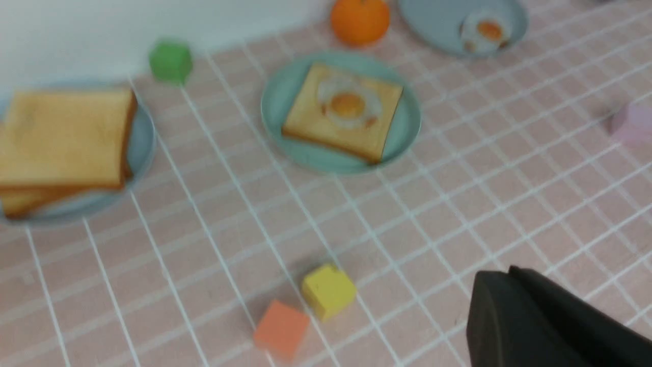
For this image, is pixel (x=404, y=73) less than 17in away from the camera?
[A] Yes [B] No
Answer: B
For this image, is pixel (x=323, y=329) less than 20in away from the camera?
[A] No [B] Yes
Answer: B
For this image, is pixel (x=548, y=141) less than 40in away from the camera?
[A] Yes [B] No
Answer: A
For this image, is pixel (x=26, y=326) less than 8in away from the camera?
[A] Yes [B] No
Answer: B
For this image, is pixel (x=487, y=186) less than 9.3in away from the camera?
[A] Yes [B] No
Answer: B
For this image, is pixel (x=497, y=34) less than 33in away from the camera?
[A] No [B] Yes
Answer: B
